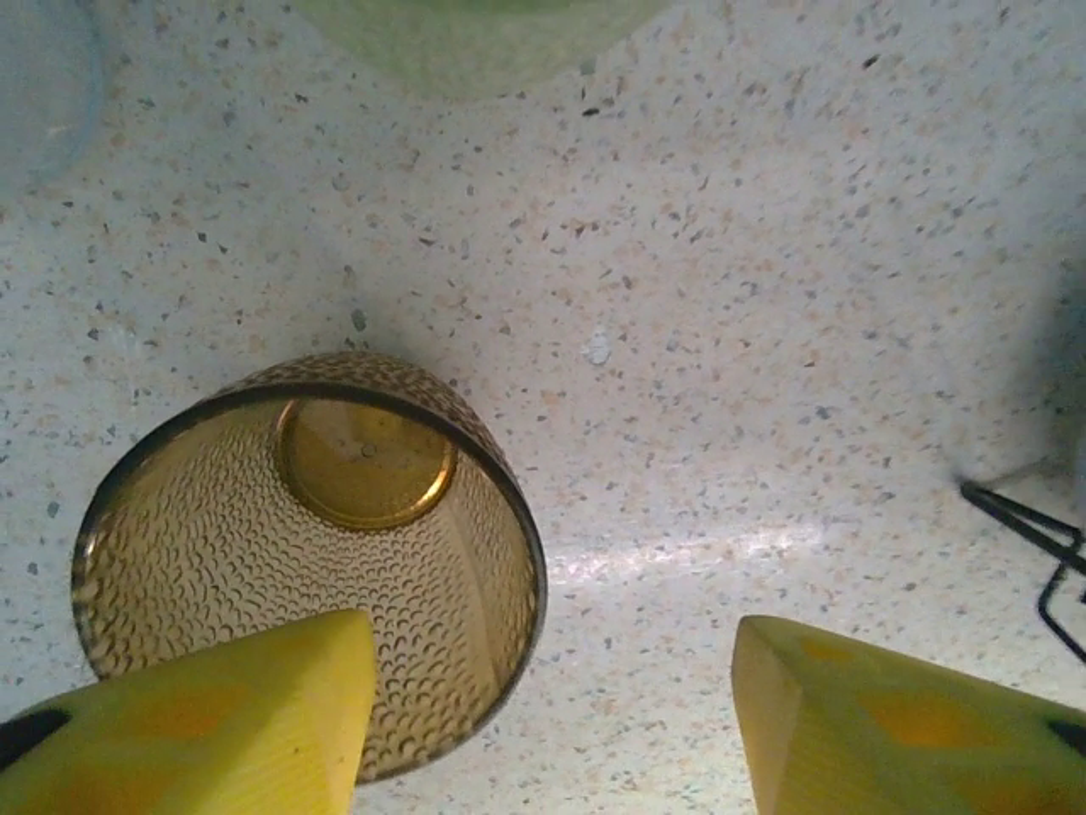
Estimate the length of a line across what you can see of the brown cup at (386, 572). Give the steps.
Real size ≈ 7.0 cm
Edges: (114, 467), (538, 632)
Size in pixels = √((538 − 114)² + (632 − 467)²) = 455 px
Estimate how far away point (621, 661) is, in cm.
21.2
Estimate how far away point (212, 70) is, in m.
0.150
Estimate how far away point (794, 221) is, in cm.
18.0
